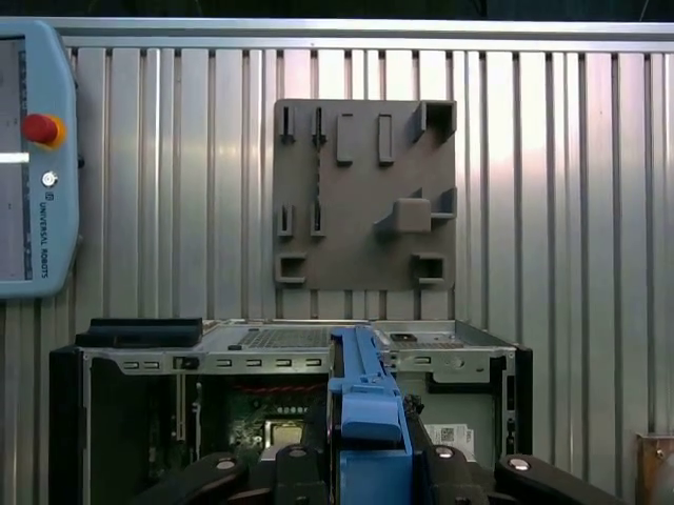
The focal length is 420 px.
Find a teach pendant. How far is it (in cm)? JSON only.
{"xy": [32, 158], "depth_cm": 43.3}
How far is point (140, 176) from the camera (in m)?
0.480
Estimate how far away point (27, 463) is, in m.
0.471
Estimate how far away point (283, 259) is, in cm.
44.1
